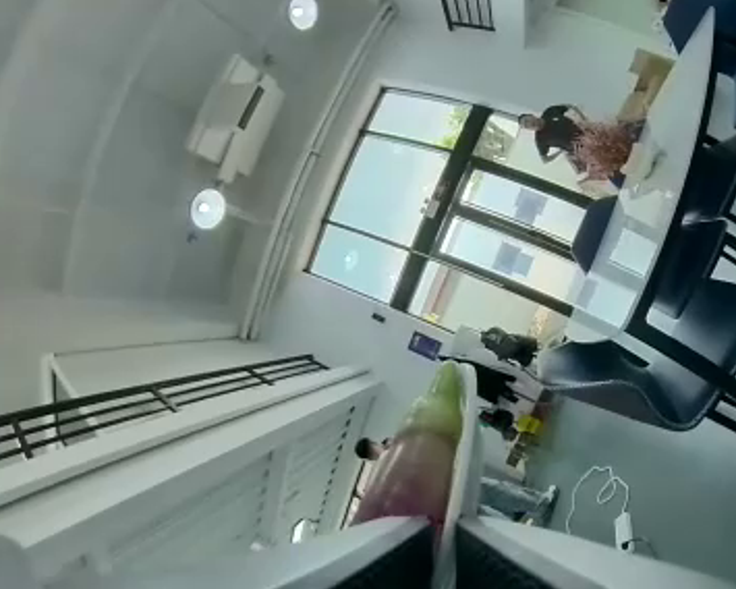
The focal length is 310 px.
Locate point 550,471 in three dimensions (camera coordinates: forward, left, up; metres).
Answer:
(2.186, -1.607, -1.573)

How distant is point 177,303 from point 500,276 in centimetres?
468.7

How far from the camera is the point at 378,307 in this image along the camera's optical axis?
4561 mm

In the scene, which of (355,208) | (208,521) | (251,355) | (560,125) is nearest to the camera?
(208,521)

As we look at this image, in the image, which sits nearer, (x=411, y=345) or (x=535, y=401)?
(x=535, y=401)

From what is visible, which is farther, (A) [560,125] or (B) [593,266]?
(A) [560,125]

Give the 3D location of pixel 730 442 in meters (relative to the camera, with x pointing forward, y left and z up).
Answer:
(0.531, -1.217, -0.443)

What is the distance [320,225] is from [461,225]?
2.262 metres

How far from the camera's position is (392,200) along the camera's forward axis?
487.0 centimetres

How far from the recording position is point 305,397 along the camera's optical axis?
317.4 cm

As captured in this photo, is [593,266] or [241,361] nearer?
[593,266]

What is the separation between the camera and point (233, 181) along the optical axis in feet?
15.367

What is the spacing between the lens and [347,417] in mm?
4371

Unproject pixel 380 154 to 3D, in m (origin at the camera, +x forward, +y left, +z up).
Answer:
(5.064, -0.137, 2.244)

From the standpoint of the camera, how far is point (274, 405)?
9.214 feet

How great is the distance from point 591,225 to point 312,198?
4457 mm

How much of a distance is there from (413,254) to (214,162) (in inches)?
117.76

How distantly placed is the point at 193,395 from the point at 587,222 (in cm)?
343.2

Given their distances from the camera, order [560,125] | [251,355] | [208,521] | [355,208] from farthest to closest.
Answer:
[355,208]
[251,355]
[560,125]
[208,521]

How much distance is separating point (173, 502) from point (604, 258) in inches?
102.94

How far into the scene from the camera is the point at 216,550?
2.350m

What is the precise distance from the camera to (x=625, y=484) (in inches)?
40.34

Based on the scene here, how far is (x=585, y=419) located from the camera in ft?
6.638
